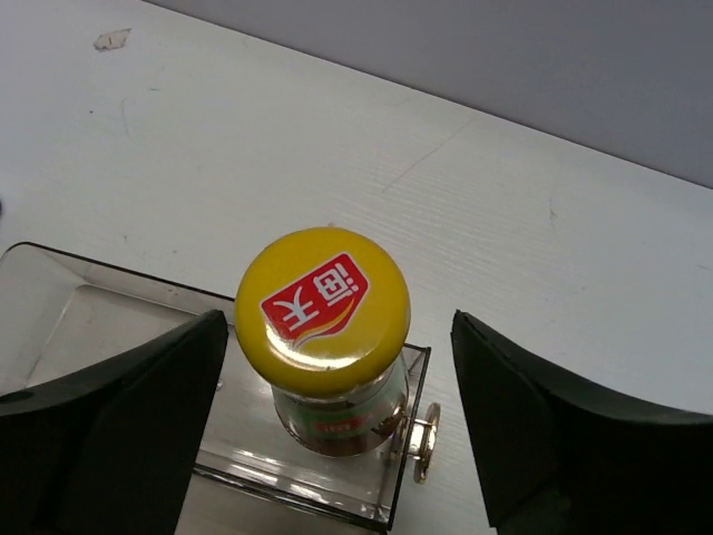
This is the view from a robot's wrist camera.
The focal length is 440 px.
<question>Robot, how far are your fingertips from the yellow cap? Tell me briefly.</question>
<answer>The yellow cap is located 7.2 cm from the end effector's fingertips.</answer>
